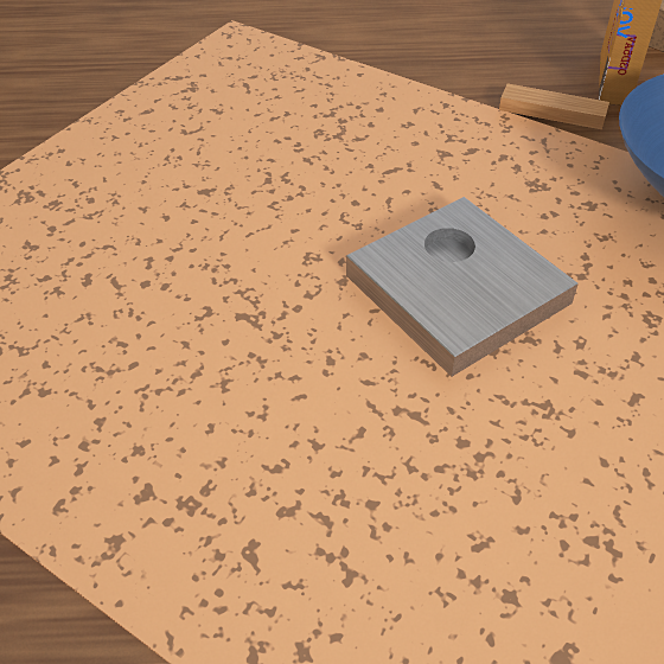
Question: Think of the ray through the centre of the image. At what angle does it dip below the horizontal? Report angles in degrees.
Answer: 48°

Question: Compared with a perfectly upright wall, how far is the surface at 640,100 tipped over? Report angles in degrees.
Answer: 31°

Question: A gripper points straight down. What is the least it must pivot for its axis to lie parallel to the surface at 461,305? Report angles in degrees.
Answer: 90°

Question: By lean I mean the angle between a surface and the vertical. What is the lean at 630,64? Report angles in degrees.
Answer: 0°

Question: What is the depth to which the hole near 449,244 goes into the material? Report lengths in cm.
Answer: 0.8 cm

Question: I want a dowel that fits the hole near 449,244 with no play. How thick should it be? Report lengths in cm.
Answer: 2.5 cm

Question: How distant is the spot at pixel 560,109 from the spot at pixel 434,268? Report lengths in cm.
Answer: 17.0 cm

